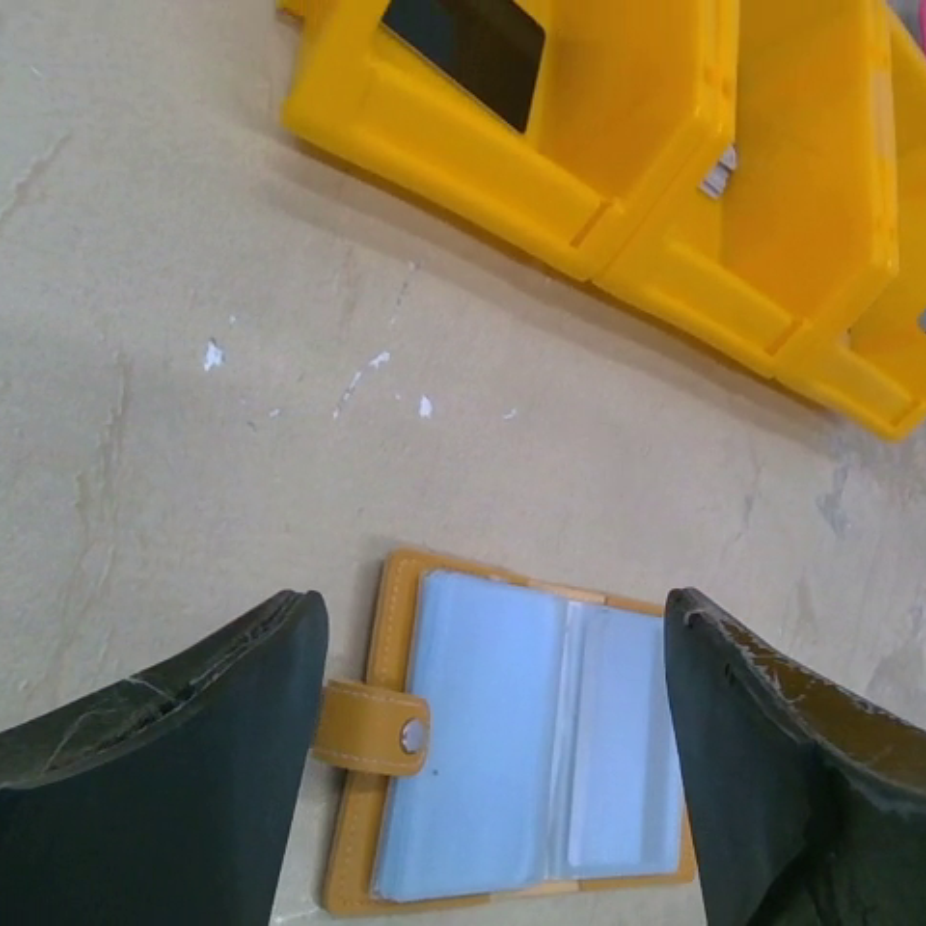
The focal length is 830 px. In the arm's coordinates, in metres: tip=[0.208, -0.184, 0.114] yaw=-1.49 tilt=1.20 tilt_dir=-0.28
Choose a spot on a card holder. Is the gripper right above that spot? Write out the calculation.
Card holder: pixel (587, 762)
Where the gripper would land: (241, 627)
Gap right in the picture ≈ 0.126 m
Gap up in the picture ≈ -0.043 m
Picture right, in the arm's axes = (cos(yaw), sin(yaw)) = (cos(-1.49), sin(-1.49)) = (0.081, -0.997)
Picture up, in the arm's axes = (-sin(yaw), cos(yaw)) = (0.997, 0.081)
Move = gap right · picture right + gap up · picture up = 0.126 · (0.081, -0.997) + (-0.043) · (0.997, 0.081) = (-0.033, -0.129) m
Goal = tip + move = (0.208, -0.184) + (-0.033, -0.129) = (0.175, -0.313) m
Distance to move = √((-0.033)² + (-0.129)²) = 0.133 m
Lined up (within 0.02 m)? 0.133 ≥ 0.02, so no
